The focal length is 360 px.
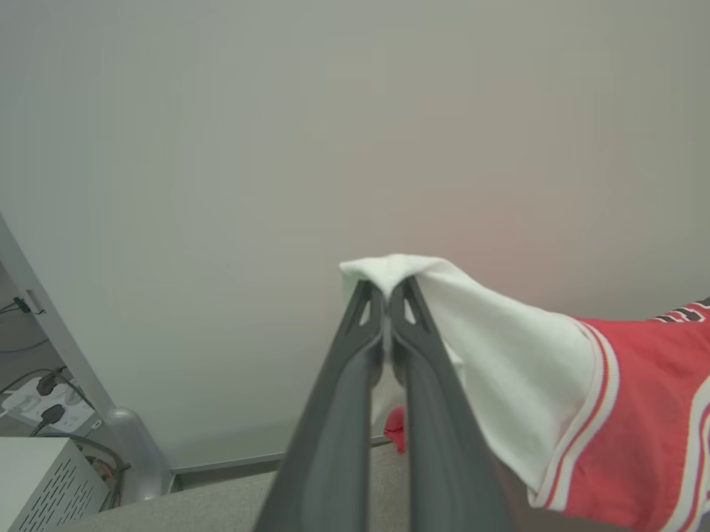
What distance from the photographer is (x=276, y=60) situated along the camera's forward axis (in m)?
0.31

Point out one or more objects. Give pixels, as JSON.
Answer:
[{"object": "garment", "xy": [639, 444]}]

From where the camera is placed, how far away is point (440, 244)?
42.4 cm

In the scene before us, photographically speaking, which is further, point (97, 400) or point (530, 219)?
point (97, 400)

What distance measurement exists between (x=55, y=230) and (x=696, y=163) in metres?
0.73

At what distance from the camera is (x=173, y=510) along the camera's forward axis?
1.066ft

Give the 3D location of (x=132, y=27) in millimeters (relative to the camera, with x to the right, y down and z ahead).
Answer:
(-180, -192, 284)

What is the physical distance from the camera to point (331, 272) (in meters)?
0.43

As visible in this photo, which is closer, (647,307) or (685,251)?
(685,251)

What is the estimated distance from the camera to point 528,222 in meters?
0.42

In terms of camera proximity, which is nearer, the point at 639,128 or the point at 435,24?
the point at 435,24

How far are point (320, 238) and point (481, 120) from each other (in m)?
0.21

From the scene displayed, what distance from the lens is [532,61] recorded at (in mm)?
325

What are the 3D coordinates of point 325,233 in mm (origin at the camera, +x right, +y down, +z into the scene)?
(-32, -37, 401)

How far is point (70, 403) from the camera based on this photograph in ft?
2.65

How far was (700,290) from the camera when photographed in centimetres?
51.9

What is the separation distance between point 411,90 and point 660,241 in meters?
0.41

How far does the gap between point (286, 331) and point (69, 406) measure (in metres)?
0.67
